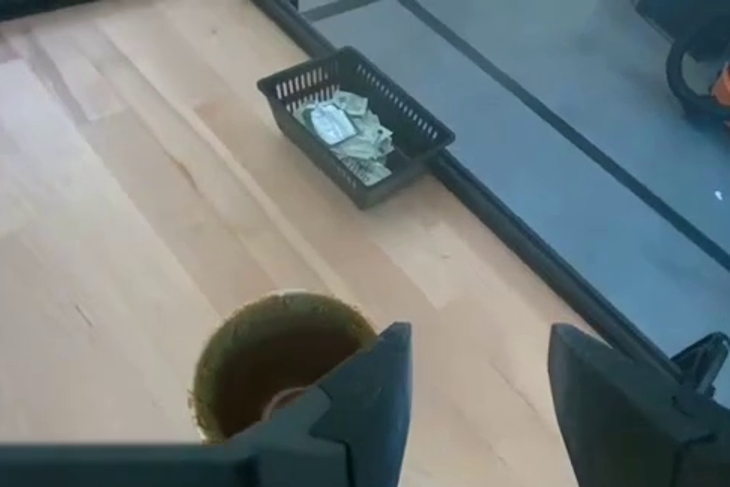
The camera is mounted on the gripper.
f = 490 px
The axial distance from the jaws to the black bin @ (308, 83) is 0.413 m.
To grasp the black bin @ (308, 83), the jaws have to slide left.
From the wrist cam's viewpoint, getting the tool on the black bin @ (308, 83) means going up.
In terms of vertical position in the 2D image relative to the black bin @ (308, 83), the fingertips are further down.
